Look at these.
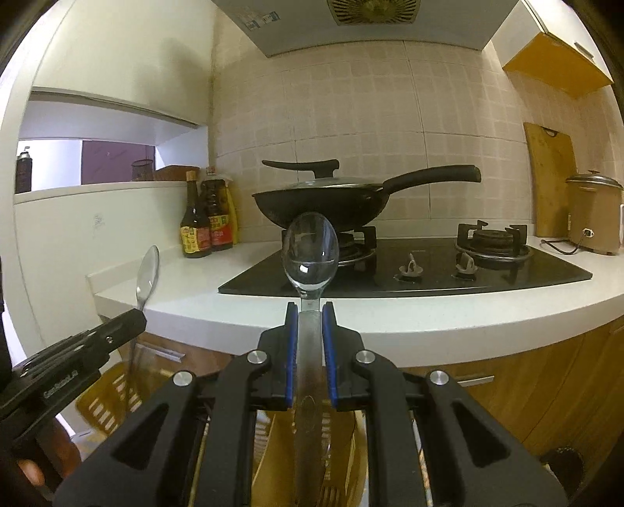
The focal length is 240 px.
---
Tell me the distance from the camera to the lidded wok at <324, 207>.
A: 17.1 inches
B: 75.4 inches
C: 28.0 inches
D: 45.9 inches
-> A
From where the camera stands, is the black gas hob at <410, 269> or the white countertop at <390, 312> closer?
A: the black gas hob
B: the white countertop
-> B
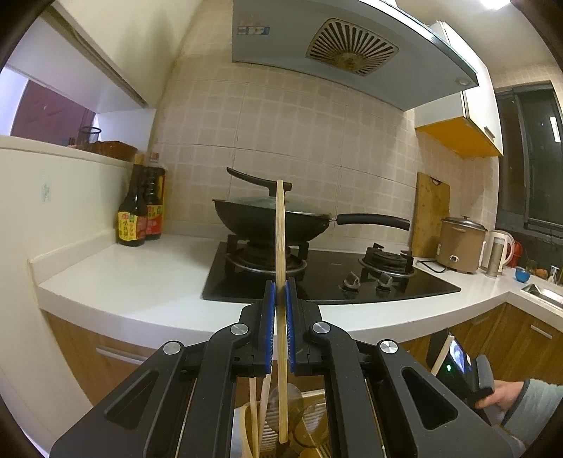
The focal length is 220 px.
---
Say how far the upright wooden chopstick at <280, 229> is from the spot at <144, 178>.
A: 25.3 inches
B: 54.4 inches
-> A
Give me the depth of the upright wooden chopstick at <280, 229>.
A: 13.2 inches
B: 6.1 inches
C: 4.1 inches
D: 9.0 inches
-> B
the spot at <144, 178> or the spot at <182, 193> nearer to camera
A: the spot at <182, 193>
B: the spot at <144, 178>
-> B
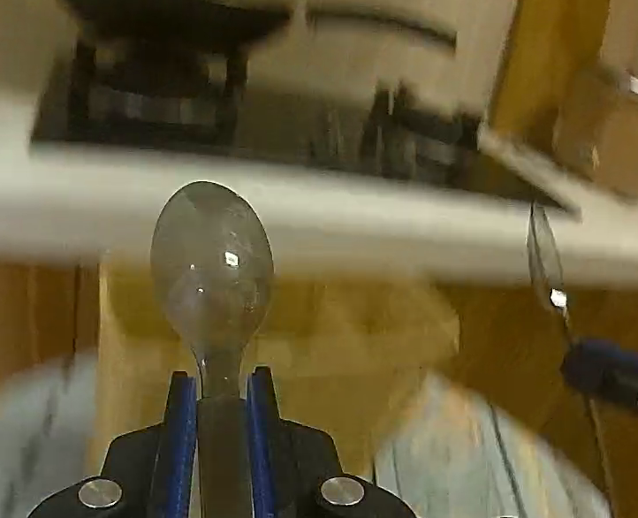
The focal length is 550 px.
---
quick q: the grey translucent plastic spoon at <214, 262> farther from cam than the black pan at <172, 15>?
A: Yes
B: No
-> B
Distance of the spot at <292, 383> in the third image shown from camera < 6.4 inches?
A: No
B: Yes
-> A
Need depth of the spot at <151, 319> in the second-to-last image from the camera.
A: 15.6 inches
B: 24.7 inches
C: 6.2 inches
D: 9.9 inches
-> D
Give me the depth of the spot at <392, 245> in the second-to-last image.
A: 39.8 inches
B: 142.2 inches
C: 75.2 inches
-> A
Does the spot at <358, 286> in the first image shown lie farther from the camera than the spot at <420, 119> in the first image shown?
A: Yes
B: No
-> B
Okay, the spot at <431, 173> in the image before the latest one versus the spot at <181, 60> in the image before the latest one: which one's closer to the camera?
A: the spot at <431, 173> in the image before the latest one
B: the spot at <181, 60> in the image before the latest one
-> B
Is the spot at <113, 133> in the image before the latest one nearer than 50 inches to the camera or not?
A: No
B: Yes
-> B
